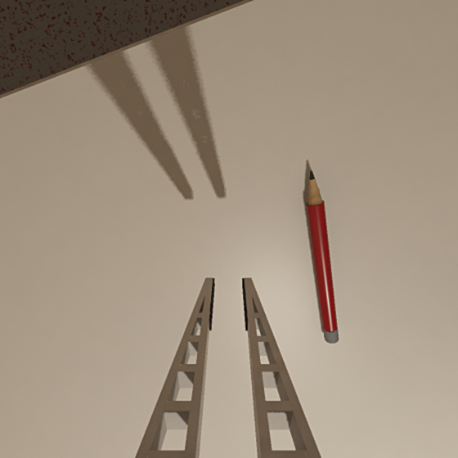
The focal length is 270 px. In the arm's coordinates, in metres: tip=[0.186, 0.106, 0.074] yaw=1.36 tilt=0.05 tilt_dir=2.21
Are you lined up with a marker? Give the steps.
Marker: at (322, 261)
Spot straight below the gripper: (226, 246)
Gap right in the image ≈ 0.065 m
Gap up in the image ≈ -0.006 m
Image right, in the arm's axes = (cos(yaw), sin(yaw)) = (cos(1.36), sin(1.36)) = (0.209, 0.978)
Image up, in the arm's axes = (-sin(yaw), cos(yaw)) = (-0.978, 0.209)
Move = gap right * image right + gap up * image up = 0.065 * (0.209, 0.978) + (-0.006) * (-0.978, 0.209) = (0.019, 0.062) m
Target = tip + move = (0.186, 0.106) + (0.019, 0.062) = (0.205, 0.168) m
Length of the move = sqrt(0.019^2 + 0.062^2) = 0.065 m
Lined up (within 0.02 m)? 0.065 >= 0.02, so no
